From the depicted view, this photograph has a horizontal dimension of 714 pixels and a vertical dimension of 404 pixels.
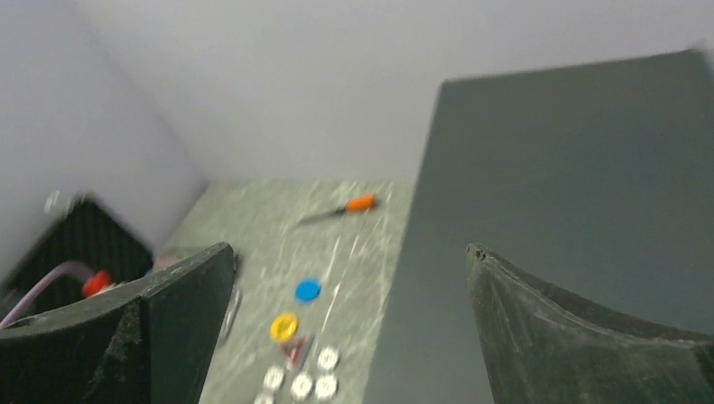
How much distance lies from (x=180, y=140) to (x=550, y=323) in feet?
3.591

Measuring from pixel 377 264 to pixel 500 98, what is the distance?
393 millimetres

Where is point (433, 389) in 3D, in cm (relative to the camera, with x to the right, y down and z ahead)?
(5.2, 12.9, 26.9)

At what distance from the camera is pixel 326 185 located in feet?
3.116

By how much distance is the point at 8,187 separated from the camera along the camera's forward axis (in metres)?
0.712

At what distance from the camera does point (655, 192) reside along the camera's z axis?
0.317 metres

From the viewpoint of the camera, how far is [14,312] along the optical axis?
400mm

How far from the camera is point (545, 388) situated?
82mm

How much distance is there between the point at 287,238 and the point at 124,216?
1.285ft

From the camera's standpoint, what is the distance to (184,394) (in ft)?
0.360

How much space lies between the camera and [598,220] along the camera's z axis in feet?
1.040

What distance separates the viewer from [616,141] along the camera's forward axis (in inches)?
14.39

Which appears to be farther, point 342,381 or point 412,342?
point 342,381

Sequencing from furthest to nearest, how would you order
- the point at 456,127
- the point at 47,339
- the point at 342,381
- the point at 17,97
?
the point at 17,97, the point at 342,381, the point at 456,127, the point at 47,339

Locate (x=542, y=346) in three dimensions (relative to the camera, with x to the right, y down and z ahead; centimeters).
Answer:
(4.0, 3.1, 8.3)

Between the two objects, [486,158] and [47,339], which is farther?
[486,158]

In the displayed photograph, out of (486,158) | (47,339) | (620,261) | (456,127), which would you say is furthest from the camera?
(456,127)

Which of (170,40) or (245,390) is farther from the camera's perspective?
(170,40)

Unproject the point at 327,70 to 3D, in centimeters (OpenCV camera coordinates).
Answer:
(-5.3, -24.3, 72.6)

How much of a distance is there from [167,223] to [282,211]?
0.330 meters

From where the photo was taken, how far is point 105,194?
2.863 feet

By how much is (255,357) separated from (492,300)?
2.154ft

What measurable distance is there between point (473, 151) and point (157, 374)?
1.241 feet
